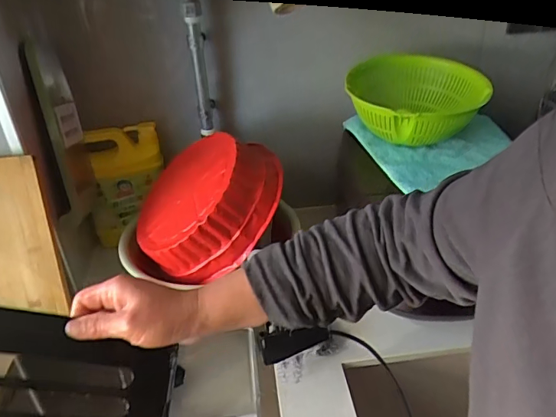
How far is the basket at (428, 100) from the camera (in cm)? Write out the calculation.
Edge pixels: (344, 88), (493, 88)
Physical size ≈ 23.4 cm
Apparent size = 493 − 344 = 149 px
Focal length ≈ 460 px
Depth = focal length × physical size / apparent size = 460 × 23.4 / 149 = 72.2 cm
